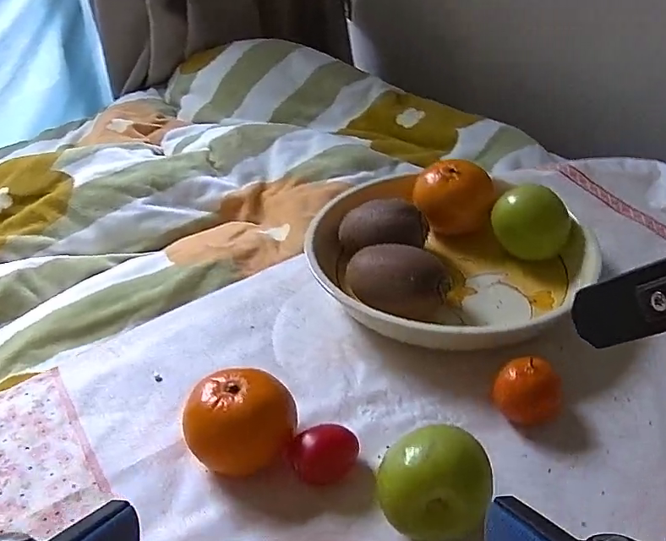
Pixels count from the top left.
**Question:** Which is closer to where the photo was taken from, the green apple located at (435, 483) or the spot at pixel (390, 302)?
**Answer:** the green apple located at (435, 483)

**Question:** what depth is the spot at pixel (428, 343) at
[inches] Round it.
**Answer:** approx. 14 inches

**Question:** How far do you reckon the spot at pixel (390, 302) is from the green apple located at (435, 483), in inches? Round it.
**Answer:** approx. 6 inches

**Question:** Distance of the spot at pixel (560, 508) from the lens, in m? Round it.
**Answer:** approx. 0.27 meters

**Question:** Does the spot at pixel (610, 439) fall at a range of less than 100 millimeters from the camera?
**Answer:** no

